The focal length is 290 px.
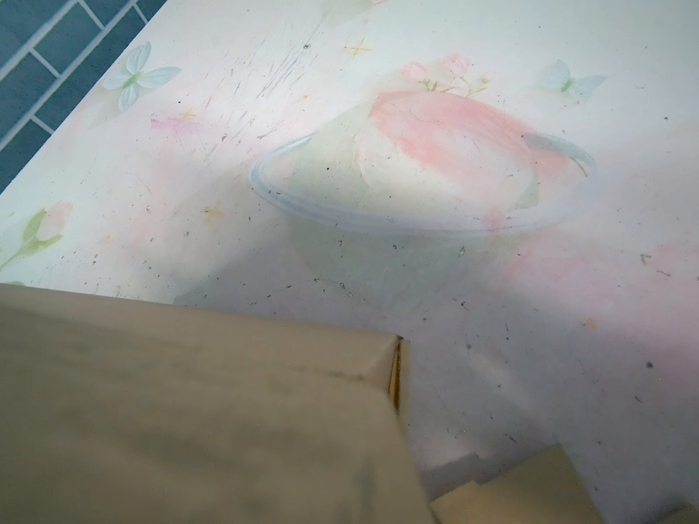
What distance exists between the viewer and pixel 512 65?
27.9 centimetres

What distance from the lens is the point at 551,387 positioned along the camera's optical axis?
179 millimetres

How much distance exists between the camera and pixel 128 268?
26.5 cm

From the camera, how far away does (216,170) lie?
29.3cm

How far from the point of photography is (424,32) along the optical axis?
31.5 cm

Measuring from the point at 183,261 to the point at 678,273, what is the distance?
35.9 centimetres

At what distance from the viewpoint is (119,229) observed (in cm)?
28.5

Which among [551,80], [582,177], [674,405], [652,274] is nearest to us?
[674,405]

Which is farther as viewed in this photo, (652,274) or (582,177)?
(582,177)

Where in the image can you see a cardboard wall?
(136,385)

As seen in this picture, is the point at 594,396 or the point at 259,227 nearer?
the point at 594,396

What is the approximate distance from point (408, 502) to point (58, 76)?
2.010ft

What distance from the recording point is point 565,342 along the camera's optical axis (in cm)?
18.7

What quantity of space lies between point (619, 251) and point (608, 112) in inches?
4.47

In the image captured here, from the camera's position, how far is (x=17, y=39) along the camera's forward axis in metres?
0.36

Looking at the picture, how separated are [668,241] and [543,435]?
5.72 inches

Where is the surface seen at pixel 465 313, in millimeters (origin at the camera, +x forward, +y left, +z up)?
(203, -78, -33)

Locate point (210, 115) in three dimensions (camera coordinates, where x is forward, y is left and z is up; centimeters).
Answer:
(32.6, 15.5, 15.1)
